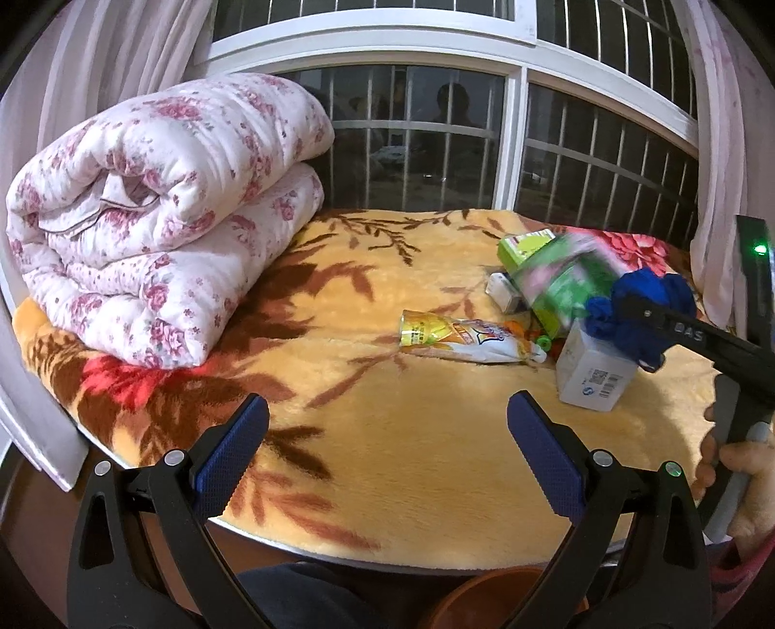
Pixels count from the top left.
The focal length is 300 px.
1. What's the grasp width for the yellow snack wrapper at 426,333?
I'd say 1.7 in.
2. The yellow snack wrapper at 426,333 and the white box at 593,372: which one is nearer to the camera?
The white box is nearer the lens.
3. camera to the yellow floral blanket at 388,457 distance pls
It's 7.5 in away.
